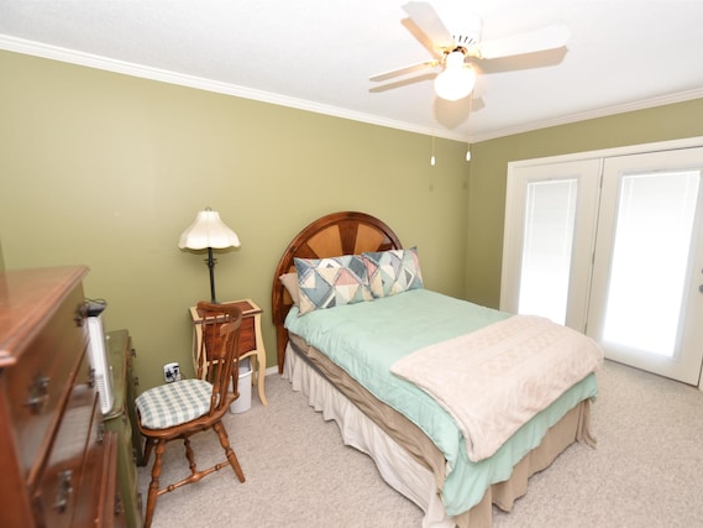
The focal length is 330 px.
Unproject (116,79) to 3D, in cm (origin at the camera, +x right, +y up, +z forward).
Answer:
(-152, 120, 221)

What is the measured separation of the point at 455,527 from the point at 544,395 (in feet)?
2.47

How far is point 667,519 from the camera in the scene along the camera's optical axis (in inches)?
59.1

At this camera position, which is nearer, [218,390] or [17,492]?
[17,492]

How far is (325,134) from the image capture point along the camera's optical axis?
3.03 m

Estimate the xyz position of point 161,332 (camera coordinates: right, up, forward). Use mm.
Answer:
(-1399, -501, 2504)

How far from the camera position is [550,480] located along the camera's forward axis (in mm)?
1767

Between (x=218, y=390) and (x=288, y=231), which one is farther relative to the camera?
(x=288, y=231)

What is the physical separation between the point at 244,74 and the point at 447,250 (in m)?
2.92

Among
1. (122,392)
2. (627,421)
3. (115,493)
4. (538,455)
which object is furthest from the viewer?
(627,421)

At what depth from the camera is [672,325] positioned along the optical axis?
264cm

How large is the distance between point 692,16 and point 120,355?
336 centimetres

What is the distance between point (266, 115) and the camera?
2733 mm

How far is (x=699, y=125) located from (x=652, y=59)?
0.98 meters

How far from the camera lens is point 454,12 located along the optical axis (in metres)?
1.50

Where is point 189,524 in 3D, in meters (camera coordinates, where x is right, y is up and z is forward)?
(-0.77, -1.25, 1.61)

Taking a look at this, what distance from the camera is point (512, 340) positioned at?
186 centimetres

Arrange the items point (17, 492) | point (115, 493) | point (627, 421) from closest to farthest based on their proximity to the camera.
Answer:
point (17, 492) < point (115, 493) < point (627, 421)

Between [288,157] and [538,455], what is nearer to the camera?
[538,455]

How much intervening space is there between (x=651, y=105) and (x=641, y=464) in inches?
109

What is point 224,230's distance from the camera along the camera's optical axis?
232cm

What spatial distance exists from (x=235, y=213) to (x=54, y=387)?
2043 millimetres

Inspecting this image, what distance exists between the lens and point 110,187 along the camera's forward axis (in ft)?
7.41
